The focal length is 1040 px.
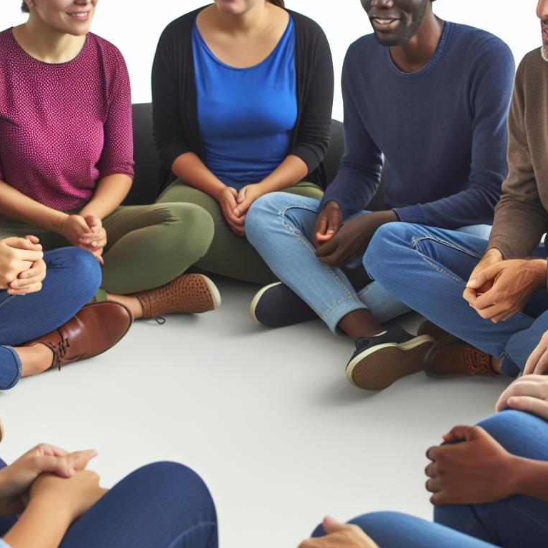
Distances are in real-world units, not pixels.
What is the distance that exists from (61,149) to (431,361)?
1.24m

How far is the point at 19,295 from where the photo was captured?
2.68 m

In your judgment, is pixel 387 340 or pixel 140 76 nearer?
pixel 387 340

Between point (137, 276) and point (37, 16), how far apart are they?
81 centimetres

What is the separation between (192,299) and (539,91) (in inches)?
48.1

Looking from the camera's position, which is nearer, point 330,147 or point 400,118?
point 400,118

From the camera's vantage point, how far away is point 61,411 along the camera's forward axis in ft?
8.37

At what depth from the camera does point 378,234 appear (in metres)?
2.68

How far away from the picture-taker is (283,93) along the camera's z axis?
3.32m

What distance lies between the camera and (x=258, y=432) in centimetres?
245

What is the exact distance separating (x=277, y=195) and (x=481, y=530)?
1775 millimetres

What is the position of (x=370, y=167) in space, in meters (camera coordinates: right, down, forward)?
(0.30, -0.33, 3.18)

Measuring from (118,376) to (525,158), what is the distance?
3.89 ft

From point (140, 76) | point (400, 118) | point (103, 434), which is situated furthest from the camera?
point (140, 76)

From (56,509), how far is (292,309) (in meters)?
1.77

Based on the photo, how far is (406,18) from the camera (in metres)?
2.85

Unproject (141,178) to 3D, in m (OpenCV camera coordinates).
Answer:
(-0.46, -0.33, 3.60)

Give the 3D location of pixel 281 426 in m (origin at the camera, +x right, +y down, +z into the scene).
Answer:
(0.02, 0.36, 2.48)

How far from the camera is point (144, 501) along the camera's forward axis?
1.34m

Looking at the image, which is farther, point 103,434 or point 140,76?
point 140,76

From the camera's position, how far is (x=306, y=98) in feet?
11.0

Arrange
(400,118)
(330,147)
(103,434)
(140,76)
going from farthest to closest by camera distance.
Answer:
(140,76)
(330,147)
(400,118)
(103,434)

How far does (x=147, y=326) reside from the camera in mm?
3121
